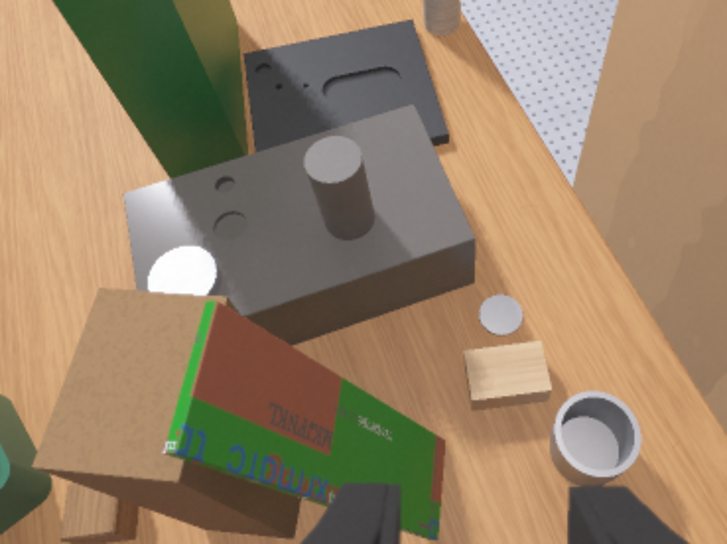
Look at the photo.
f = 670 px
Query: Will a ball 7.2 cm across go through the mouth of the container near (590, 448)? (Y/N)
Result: N
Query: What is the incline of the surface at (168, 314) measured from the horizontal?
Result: about 0 deg
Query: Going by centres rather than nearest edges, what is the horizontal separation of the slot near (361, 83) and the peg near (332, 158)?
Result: about 13.7 cm
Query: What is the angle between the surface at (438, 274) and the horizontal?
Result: about 90 deg
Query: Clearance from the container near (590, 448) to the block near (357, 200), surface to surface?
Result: about 8.9 cm
